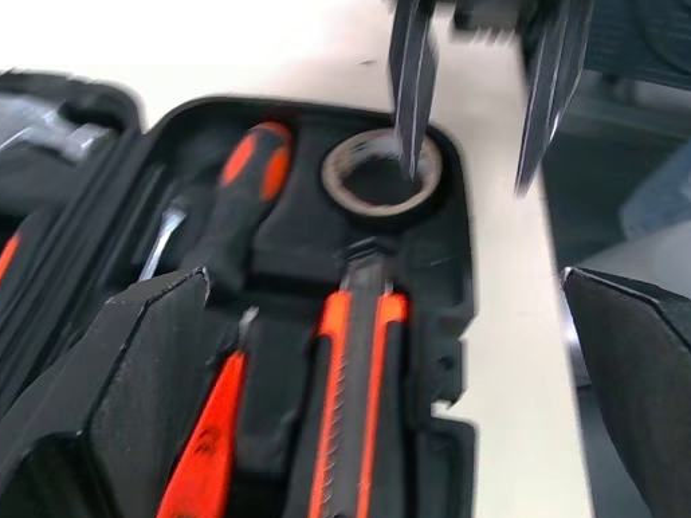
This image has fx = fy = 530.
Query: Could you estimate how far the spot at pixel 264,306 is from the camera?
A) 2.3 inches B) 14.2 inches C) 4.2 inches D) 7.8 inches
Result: D)
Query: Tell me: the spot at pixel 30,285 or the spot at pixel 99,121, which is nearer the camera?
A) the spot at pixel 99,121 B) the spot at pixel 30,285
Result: B)
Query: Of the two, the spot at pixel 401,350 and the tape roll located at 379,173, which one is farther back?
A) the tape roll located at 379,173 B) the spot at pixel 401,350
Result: A)
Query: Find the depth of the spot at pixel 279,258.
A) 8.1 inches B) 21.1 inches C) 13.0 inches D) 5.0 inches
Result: A)
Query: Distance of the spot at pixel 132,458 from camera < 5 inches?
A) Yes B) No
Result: A)
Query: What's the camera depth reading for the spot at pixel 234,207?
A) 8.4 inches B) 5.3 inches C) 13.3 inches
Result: A)
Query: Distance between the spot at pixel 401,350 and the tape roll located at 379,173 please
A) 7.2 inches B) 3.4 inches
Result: B)
